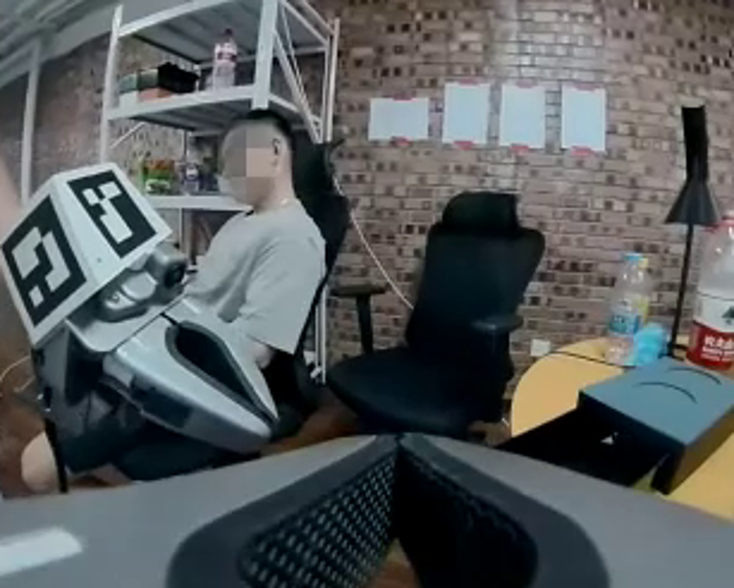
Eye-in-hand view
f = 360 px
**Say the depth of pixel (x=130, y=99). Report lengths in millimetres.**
That's 1337 millimetres.

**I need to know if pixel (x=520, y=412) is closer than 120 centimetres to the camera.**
yes

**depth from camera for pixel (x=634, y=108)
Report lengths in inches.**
Looks like 47.5 inches.

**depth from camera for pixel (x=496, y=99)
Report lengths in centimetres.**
Depth: 139.5 centimetres.

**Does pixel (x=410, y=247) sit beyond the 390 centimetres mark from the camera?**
no

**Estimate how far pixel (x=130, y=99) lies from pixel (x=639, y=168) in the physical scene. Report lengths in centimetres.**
I'd say 228.5 centimetres.

